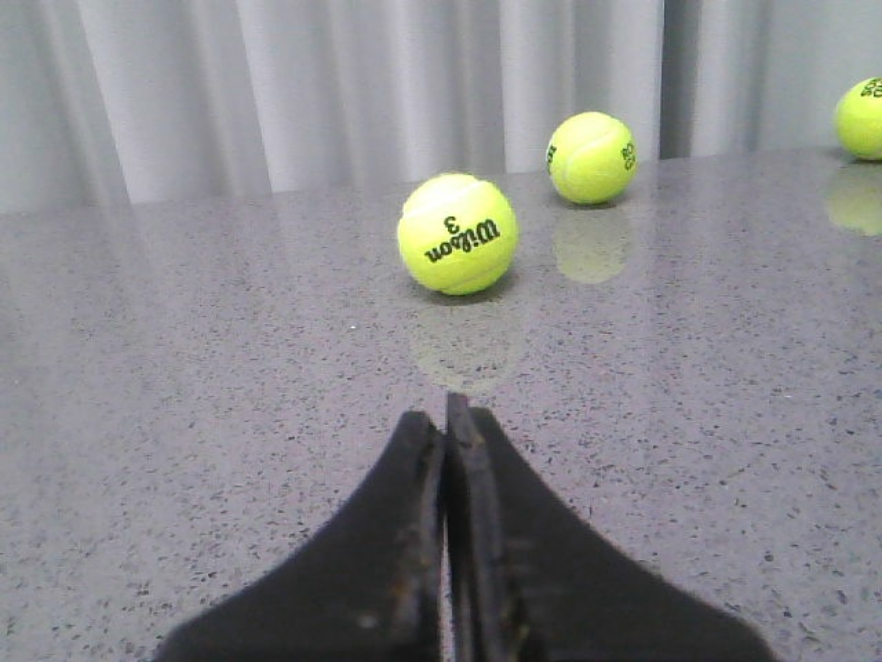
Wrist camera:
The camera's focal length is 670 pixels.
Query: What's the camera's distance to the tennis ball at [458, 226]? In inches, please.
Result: 14.1 in.
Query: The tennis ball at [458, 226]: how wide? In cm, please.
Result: 6.7 cm.
